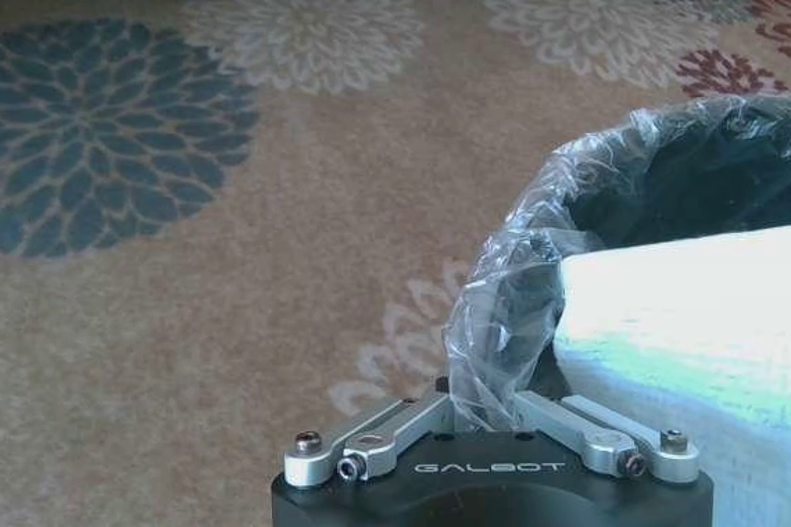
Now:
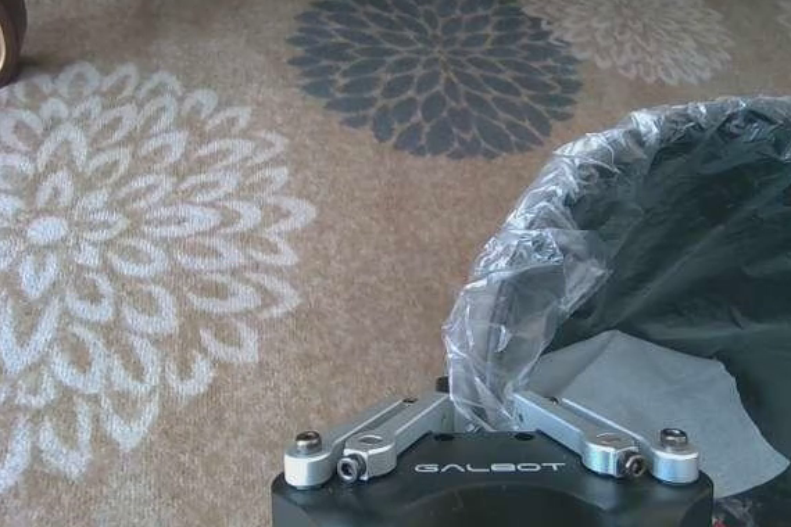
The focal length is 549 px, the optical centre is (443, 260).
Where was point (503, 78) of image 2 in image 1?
[163, 131]
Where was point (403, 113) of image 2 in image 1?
[35, 207]
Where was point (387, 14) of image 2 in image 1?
[9, 85]
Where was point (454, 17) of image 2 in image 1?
[99, 69]
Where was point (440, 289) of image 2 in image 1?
[92, 415]
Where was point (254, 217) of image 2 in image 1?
out of view
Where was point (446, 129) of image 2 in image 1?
[93, 213]
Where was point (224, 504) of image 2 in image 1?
out of view
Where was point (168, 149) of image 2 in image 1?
out of view
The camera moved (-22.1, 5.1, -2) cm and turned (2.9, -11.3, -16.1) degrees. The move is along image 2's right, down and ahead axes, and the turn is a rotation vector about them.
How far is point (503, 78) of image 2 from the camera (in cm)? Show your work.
In image 1: (163, 131)
Lens distortion: small
Without the rotation = (163, 131) rotated by (-2.9, 11.3, 16.1) degrees = (328, 115)
Shift in x = 328 - 503 = -175 px
Pixels from centre = 328 - 443 = -115 px
Depth = (focal length × move right - pixels from centre × move ahead) / shift = (549 × (-22.1) - (-115) × (-2)) / (-175) = (-12132.9 - 230) / (-175) = -12362.9 / (-175) = 70.6 cm
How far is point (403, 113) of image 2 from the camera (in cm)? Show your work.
In image 1: (35, 207)
Lens distortion: small
Without the rotation = (35, 207) rotated by (-2.9, 11.3, 16.1) degrees = (207, 155)
Shift in x = 207 - 403 = -196 px
Pixels from centre = 207 - 443 = -236 px
Depth = (focal length × move right - pixels from centre × move ahead) / shift = (549 × (-22.1) - (-236) × (-2)) / (-196) = (-12132.9 - 472) / (-196) = -12604.9 / (-196) = 64.3 cm
